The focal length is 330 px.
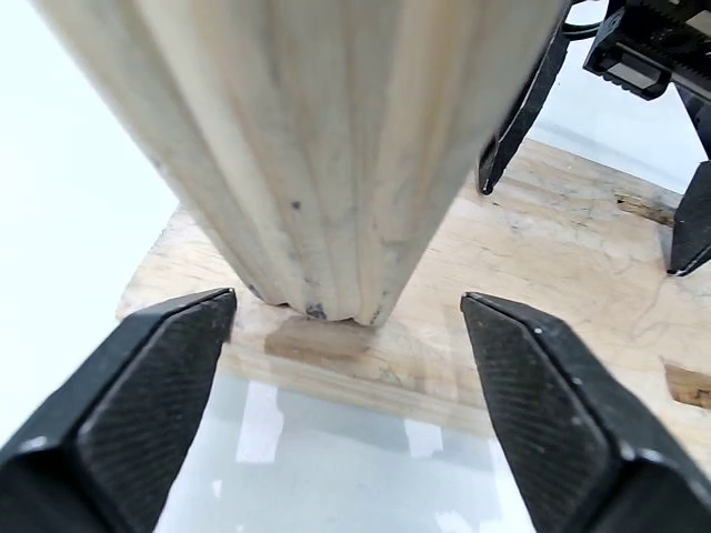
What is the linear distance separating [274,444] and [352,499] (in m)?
0.03

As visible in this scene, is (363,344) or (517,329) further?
(363,344)

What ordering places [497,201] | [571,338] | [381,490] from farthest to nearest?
[497,201] → [381,490] → [571,338]

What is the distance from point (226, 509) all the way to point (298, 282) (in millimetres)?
66

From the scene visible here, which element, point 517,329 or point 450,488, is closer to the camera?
point 517,329

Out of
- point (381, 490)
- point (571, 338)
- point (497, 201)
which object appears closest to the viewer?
point (571, 338)

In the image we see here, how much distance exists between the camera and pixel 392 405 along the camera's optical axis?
10.8 cm

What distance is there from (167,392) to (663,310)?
174 mm

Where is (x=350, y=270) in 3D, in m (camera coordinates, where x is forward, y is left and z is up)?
(0.070, 0.001, 0.003)

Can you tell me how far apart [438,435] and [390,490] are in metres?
0.02

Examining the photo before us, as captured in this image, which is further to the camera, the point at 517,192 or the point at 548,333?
the point at 517,192

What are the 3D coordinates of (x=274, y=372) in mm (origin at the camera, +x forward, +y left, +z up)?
(101, 24, -27)

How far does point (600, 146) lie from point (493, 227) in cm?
17.4

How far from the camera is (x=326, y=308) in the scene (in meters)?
0.09

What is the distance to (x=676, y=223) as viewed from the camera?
15.4 cm

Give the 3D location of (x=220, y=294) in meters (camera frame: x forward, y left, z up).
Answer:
(0.090, 0.036, -0.003)

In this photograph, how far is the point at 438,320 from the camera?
0.11 metres

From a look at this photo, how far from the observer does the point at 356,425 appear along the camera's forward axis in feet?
0.35

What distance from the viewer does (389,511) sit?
0.10m

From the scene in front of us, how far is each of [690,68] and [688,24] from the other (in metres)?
0.02

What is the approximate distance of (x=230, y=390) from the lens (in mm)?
102

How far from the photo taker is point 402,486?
0.10 m

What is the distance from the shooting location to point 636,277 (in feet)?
0.46
